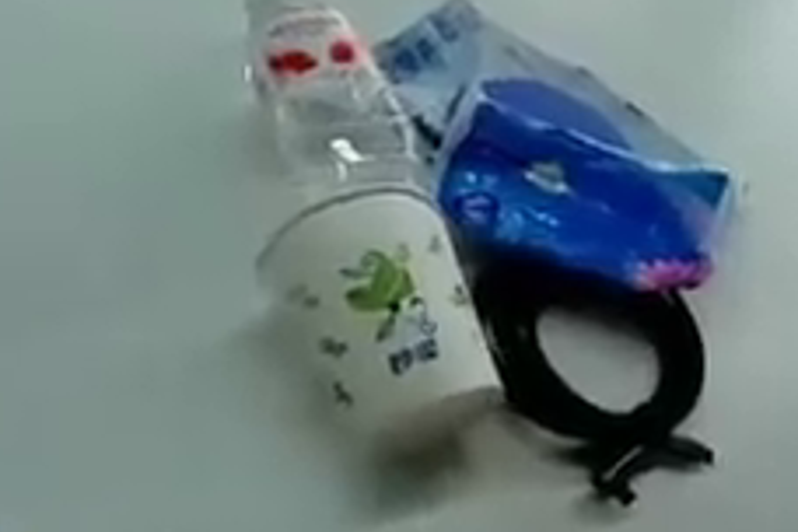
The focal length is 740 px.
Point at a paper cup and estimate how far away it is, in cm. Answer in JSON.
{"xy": [365, 281], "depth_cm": 23.7}
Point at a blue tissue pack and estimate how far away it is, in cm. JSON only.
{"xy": [554, 169], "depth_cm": 34.5}
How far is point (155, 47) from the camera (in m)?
0.380
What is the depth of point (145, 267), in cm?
28.2
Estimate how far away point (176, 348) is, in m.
0.261
